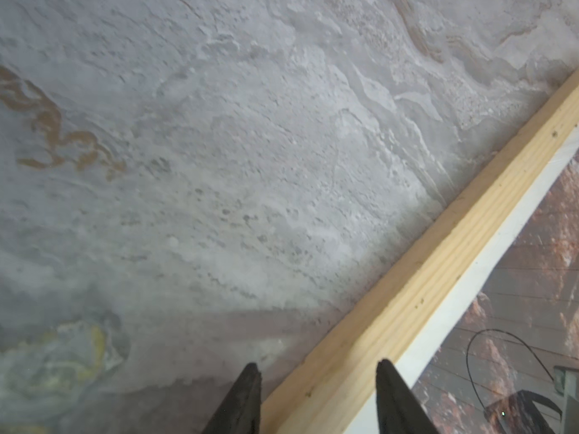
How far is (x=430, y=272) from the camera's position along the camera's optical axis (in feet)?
0.406

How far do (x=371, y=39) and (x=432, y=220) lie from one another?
101 millimetres

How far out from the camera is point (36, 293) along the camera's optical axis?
0.094 meters

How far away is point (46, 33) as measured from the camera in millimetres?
103

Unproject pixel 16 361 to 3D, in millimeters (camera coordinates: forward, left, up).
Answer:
(90, 78, -39)

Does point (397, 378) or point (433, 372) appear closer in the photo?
point (397, 378)

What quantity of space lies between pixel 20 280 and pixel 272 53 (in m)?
0.120

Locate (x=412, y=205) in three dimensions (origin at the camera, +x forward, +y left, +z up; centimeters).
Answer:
(14.8, -6.8, 0.6)

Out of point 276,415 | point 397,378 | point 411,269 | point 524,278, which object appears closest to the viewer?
point 397,378

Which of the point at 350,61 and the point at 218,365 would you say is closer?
the point at 218,365

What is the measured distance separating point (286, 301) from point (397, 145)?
0.097 meters

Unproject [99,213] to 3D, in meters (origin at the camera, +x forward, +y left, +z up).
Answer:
(0.102, 0.063, 0.001)

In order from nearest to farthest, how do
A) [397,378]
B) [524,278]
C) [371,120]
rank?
[397,378] < [371,120] < [524,278]

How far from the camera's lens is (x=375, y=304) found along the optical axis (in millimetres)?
120

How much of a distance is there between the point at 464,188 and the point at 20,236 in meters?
0.203

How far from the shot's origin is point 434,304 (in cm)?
12.2

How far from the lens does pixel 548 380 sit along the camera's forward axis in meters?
0.163

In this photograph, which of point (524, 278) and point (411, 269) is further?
point (524, 278)

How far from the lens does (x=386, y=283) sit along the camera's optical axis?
5.02 inches

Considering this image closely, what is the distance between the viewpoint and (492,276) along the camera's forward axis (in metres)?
0.156

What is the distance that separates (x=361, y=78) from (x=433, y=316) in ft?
0.387

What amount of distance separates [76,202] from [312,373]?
0.099m

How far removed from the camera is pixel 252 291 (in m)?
0.115
